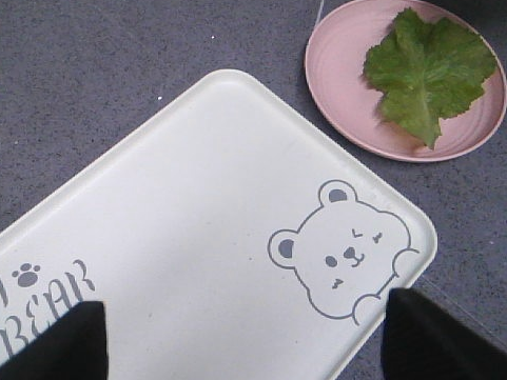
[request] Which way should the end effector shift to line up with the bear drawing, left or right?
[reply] Right
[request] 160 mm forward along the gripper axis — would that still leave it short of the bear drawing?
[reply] Yes
